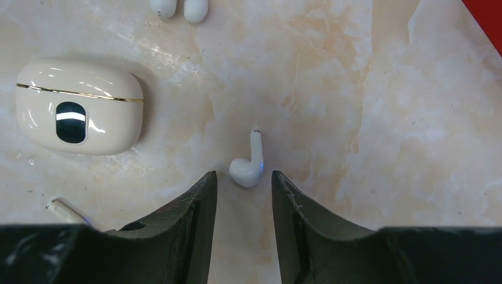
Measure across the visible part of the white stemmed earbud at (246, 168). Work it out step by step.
Actual size ≈ 2.6 cm
Opposite edges: (237, 183), (262, 145)
Size in the image = √((262 - 237)² + (183 - 145)²) = 45 px
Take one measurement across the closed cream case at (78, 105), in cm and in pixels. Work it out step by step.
Actual size ≈ 4.2 cm
Opposite edges: (73, 152), (84, 61)
Size in the image = √((84 - 73)² + (152 - 61)²) = 92 px
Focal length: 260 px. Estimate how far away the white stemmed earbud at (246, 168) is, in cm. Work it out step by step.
Depth = focal length · actual size / size in the image = 260 · 2.6 / 45 = 15.0 cm
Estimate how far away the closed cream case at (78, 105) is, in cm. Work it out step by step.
Depth = focal length · actual size / size in the image = 260 · 4.2 / 92 = 11.9 cm
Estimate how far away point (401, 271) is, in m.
0.031
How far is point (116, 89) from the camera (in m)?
0.118
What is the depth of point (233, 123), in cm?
14.8
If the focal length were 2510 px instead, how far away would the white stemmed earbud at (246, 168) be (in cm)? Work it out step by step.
Depth = focal length · actual size / size in the image = 2510 · 2.6 / 45 = 145.0 cm
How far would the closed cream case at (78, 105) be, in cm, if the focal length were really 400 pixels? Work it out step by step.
Depth = focal length · actual size / size in the image = 400 · 4.2 / 92 = 18.3 cm
